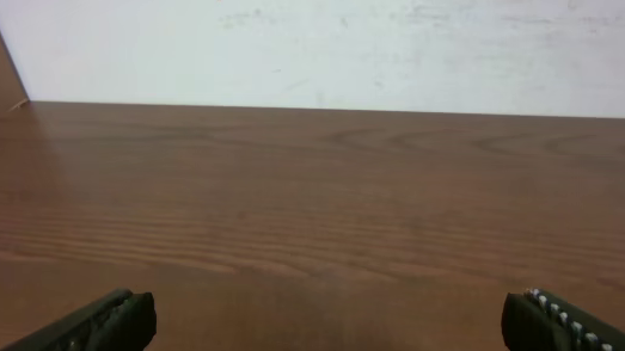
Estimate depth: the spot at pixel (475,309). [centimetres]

29.0 centimetres

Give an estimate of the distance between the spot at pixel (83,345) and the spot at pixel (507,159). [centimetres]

50.0 centimetres

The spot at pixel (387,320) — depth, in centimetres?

28.5 centimetres

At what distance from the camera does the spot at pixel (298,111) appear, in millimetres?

611 millimetres

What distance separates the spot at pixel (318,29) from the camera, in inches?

21.9 inches

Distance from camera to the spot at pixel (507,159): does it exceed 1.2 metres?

no

